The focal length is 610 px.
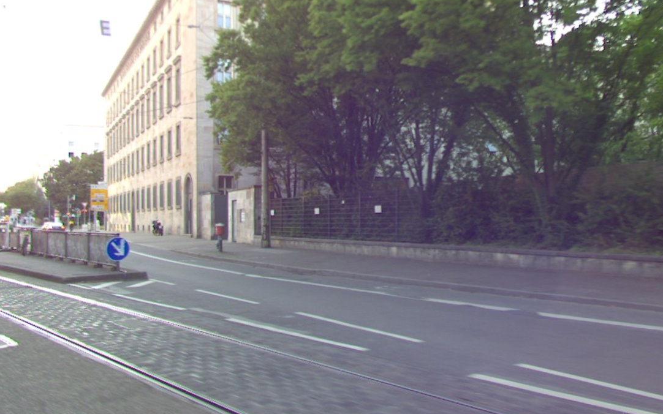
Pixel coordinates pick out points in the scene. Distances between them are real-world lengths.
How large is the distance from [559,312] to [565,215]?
708cm

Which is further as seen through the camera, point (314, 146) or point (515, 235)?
point (314, 146)

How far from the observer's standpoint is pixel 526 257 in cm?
1629

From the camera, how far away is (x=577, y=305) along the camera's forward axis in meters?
11.4

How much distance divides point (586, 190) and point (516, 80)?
4.10 meters

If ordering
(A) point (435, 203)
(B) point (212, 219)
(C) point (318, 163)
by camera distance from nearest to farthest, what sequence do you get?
(A) point (435, 203), (C) point (318, 163), (B) point (212, 219)

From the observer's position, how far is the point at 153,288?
14819mm

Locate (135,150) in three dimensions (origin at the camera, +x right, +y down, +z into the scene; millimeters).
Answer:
(-21077, -5910, 68375)

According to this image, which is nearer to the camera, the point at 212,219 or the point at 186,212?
the point at 212,219

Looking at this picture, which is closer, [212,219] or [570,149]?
[570,149]

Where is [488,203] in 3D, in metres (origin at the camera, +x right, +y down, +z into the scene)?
(5.15, -0.10, 19.71)

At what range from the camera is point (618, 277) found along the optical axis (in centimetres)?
1397

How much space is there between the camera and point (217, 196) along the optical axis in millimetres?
44694

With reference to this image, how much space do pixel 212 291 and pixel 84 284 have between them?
3.21m

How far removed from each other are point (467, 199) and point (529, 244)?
277 centimetres

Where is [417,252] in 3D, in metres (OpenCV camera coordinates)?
(2.89, 1.48, 20.30)

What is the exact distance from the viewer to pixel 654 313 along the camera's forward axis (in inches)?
400

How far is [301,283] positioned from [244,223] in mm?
18732

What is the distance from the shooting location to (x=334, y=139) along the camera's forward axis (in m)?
27.0

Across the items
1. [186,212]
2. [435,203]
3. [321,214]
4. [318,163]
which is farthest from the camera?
[186,212]

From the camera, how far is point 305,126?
78.2ft

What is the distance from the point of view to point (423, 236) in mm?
21271

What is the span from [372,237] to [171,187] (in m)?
31.2
